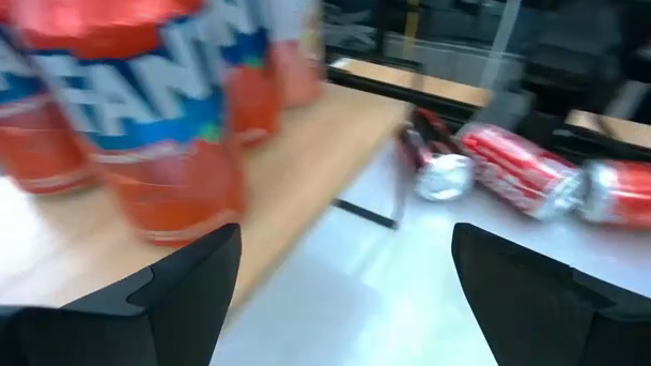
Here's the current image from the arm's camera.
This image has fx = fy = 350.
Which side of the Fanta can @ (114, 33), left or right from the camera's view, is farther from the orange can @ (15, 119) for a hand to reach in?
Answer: right
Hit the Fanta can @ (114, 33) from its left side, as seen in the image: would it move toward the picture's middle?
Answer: yes
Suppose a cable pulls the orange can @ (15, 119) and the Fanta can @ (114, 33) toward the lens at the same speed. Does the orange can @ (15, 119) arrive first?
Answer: no
